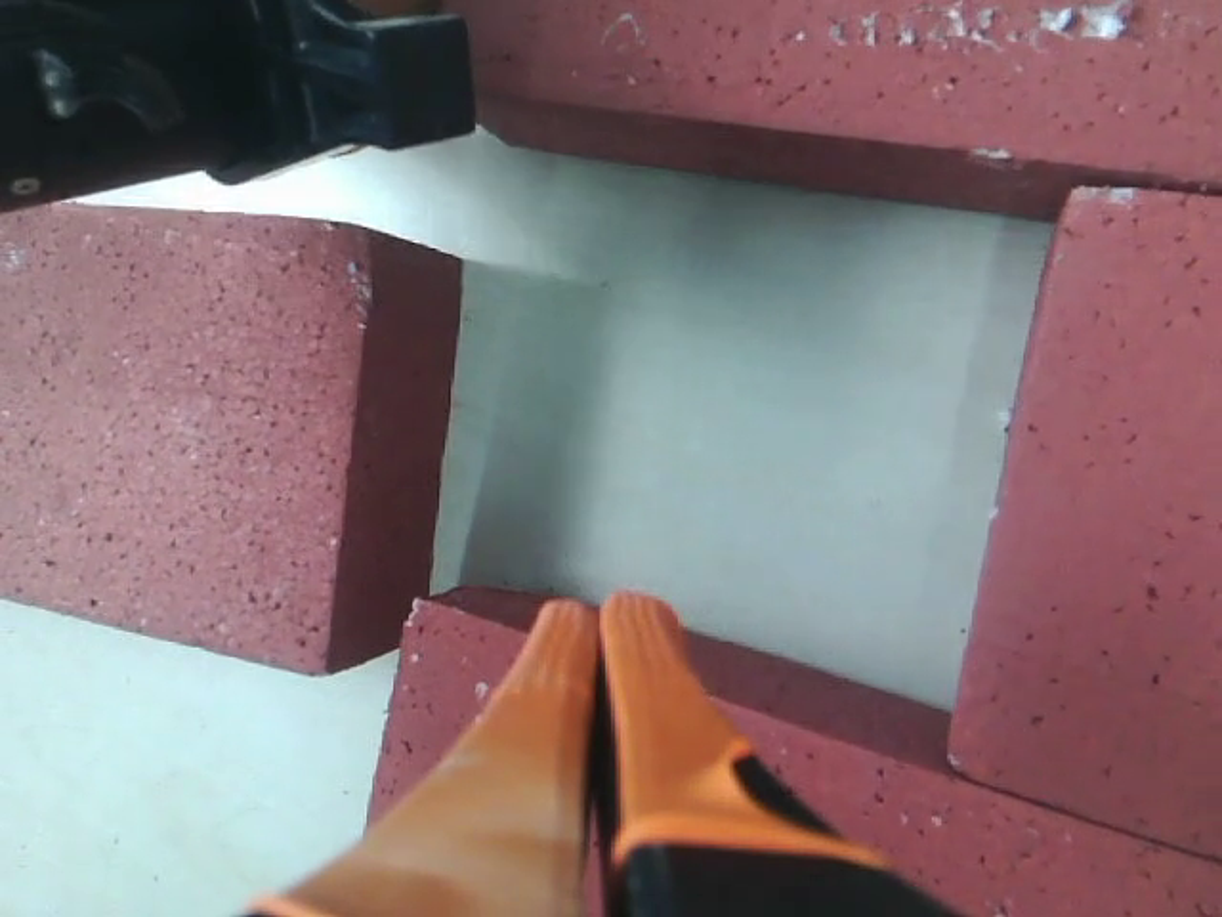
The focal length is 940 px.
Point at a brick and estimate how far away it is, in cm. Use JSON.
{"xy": [222, 447], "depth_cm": 25.5}
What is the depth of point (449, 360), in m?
0.283
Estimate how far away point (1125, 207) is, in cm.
18.0
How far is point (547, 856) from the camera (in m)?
0.065
